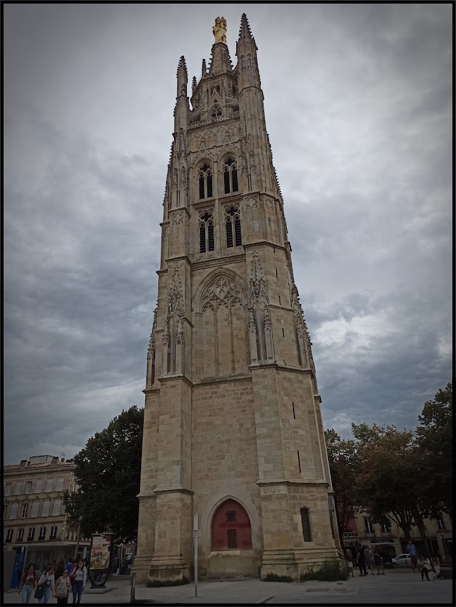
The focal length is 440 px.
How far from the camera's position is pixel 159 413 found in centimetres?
2367

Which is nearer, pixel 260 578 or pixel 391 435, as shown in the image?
pixel 260 578

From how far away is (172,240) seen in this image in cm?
2852

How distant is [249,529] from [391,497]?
42.9 feet

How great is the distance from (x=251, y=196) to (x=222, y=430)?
1484cm

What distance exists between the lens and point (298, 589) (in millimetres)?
15422

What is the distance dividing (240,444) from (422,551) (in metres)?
30.6

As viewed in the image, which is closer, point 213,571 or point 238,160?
point 213,571

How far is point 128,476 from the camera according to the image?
28.2 metres

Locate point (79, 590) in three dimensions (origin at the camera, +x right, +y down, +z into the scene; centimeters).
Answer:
(-435, 842, 1284)

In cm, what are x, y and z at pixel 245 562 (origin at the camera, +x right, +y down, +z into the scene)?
(79, 1179, 1995)

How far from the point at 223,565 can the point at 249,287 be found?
1392 cm

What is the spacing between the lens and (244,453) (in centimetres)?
2203

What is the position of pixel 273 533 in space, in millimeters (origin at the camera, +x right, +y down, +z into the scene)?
(1930, 9827, 18688)

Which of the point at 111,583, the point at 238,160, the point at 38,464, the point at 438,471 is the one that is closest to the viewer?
the point at 111,583

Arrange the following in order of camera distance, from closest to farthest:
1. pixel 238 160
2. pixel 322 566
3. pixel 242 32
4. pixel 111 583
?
1. pixel 322 566
2. pixel 111 583
3. pixel 238 160
4. pixel 242 32

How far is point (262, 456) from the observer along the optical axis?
66.8 ft

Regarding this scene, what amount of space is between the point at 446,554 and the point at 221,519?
32311mm

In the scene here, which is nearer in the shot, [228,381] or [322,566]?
[322,566]

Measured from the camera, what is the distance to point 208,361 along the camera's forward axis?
25.3 meters

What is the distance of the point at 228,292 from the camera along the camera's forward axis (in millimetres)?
26922

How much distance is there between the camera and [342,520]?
38625mm

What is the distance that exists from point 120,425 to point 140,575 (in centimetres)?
1227
